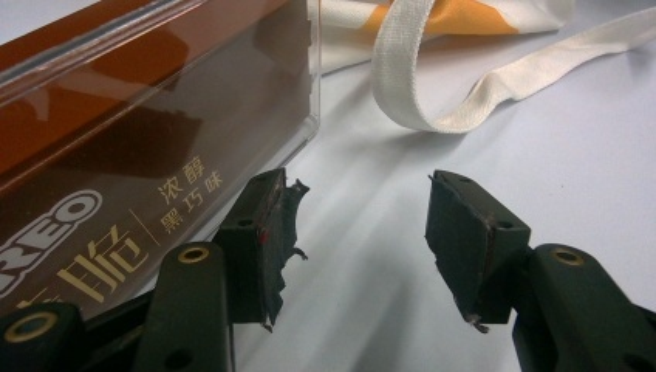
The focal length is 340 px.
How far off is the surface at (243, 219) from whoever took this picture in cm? The camera is separated from the surface at (243, 219) by 7.1 centimeters.
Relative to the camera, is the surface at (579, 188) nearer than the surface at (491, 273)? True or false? False
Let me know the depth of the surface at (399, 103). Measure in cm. The z-distance from the camera to the surface at (399, 103) is 12.6 centimeters.
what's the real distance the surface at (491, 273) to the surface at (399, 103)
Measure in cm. The real-world distance between the surface at (491, 273) and the surface at (399, 103) is approximately 7.4 centimeters.
